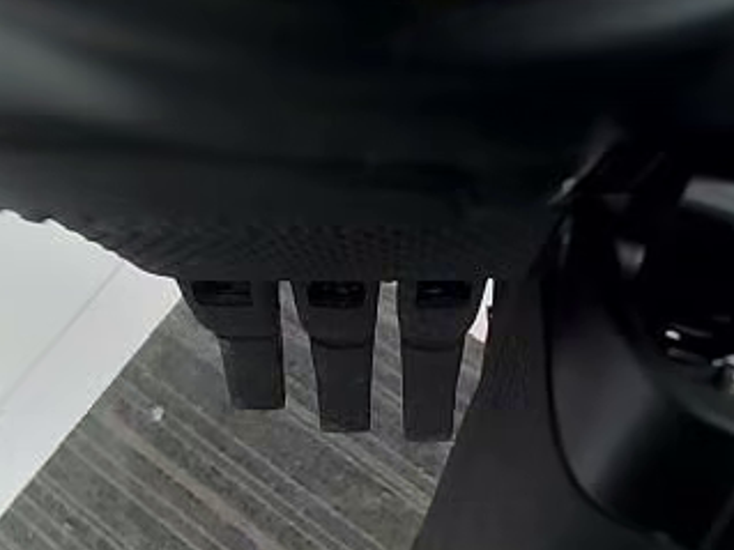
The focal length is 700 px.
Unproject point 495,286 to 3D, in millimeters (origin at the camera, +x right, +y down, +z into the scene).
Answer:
(15, 1, 82)

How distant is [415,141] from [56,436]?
2.142 ft

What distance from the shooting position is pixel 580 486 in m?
0.059

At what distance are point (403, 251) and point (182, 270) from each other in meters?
0.028

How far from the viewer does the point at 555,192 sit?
0.210ft

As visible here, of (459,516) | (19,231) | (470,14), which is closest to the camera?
(470,14)

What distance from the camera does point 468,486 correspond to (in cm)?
7.6

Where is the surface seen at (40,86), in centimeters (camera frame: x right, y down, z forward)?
(-2.5, -1.4, 5.9)

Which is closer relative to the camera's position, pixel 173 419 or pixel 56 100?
pixel 56 100

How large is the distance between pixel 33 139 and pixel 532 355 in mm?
47

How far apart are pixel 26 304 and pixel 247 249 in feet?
1.761

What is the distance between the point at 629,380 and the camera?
5.4 centimetres

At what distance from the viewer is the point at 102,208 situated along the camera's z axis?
7.0cm

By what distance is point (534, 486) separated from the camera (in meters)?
0.063

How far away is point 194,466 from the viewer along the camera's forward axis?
593mm

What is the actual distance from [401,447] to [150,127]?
540 mm

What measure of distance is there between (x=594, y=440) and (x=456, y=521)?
26 millimetres

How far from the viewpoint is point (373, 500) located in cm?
56.1

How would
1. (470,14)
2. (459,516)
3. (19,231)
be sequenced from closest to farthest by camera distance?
(470,14) < (459,516) < (19,231)

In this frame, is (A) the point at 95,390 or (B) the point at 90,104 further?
(A) the point at 95,390

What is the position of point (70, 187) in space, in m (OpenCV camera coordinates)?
(-0.027, -0.007, 0.068)

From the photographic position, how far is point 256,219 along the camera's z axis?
0.070 metres

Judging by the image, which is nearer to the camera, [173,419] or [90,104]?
[90,104]
